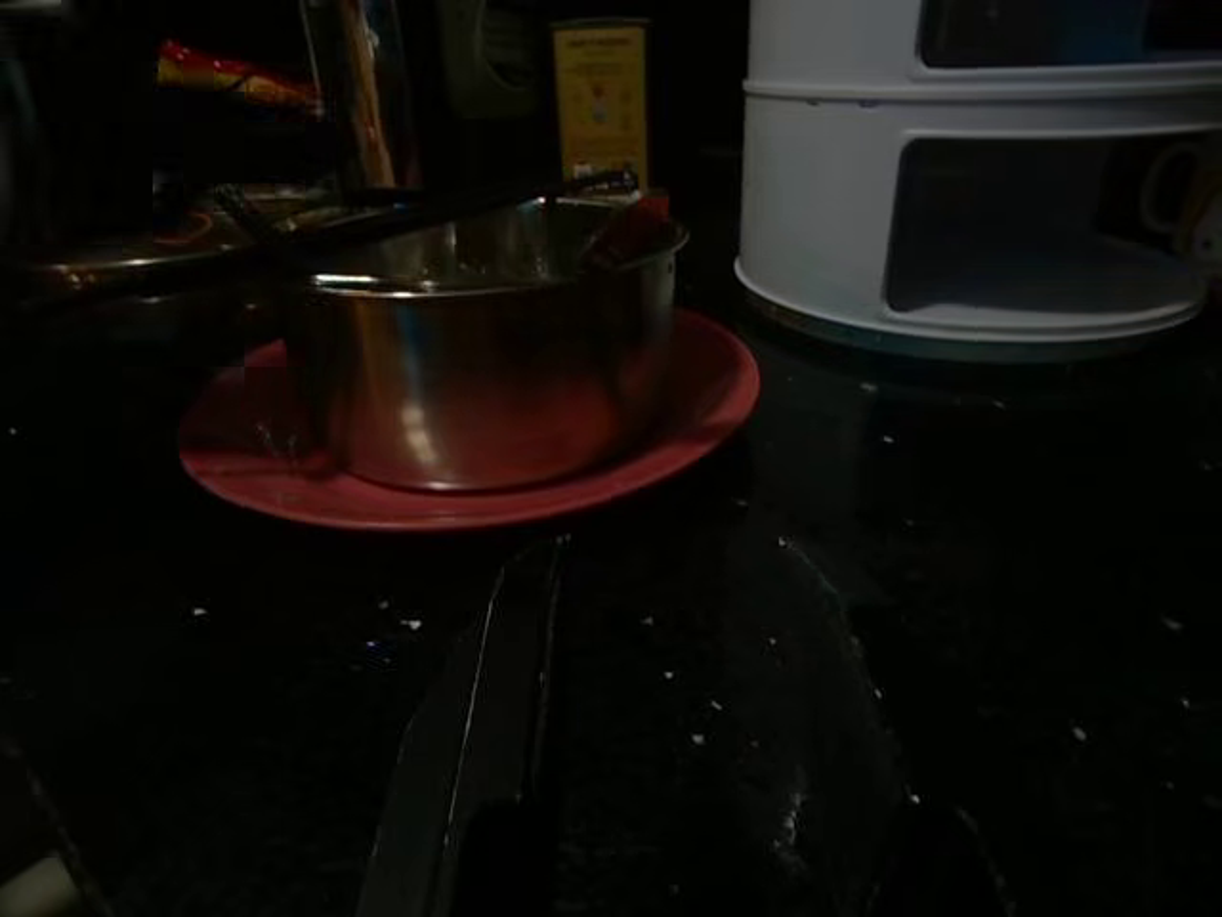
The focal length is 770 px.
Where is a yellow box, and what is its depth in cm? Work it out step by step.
Position in the image: (598, 100)
Edges: (555, 103), (645, 104)
Size in the image = √((645 - 555)² + (104 - 103)²) = 90 px
Actual size ≈ 6.8 cm
Distance = focal length · actual size / size in the image = 770 · 6.8 / 90 = 58.2 cm
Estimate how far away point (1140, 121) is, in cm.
30.5
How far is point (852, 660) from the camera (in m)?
0.079
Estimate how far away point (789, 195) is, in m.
0.374
